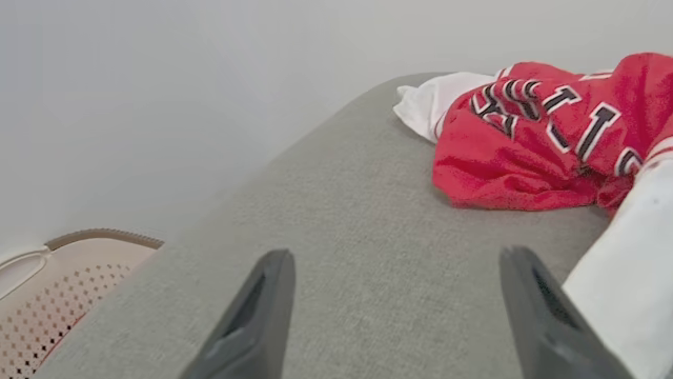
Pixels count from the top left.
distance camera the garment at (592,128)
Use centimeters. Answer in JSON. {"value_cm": 27.4}
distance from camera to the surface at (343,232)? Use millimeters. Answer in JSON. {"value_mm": 301}
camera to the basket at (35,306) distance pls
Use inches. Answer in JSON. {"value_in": 29.2}
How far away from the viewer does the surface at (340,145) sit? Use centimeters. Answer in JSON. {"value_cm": 38.3}
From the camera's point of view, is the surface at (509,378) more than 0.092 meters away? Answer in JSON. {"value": true}
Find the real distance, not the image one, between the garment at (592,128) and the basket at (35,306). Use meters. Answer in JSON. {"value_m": 0.742}
